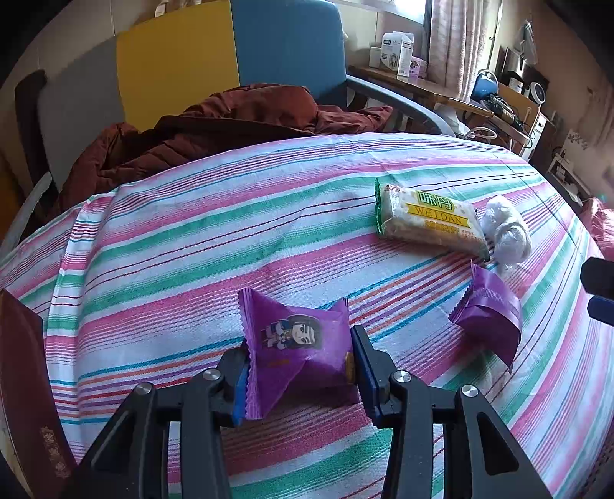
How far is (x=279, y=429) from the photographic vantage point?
9.4 cm

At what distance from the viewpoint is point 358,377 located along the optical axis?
91mm

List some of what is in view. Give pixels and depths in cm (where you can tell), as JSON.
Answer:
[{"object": "chair", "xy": [230, 57]}, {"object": "striped cloth", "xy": [215, 238], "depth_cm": 16.2}, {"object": "cracker pack", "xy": [425, 220], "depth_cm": 15.9}, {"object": "purple packet", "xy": [297, 348], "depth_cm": 8.7}, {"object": "brown jacket", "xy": [215, 126], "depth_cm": 28.5}]

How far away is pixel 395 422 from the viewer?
0.202 feet

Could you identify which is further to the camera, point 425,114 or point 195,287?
point 425,114

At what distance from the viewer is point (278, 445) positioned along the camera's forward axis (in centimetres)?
8.9

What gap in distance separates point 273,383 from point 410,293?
104 millimetres

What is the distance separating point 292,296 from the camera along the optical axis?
0.138m

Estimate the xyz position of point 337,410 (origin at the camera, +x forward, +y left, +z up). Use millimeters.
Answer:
(101, -16, -70)

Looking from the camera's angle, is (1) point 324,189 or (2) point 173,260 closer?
(2) point 173,260

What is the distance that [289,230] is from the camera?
16.8 cm

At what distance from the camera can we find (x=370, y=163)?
0.230 m

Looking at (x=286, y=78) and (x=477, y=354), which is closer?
(x=477, y=354)

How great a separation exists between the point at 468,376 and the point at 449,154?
12.25 inches

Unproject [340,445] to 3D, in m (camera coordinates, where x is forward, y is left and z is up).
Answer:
(0.090, -0.017, -0.086)

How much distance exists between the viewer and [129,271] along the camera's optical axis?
14.1 cm

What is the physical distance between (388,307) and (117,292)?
0.187m

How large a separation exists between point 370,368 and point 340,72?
2.910 feet
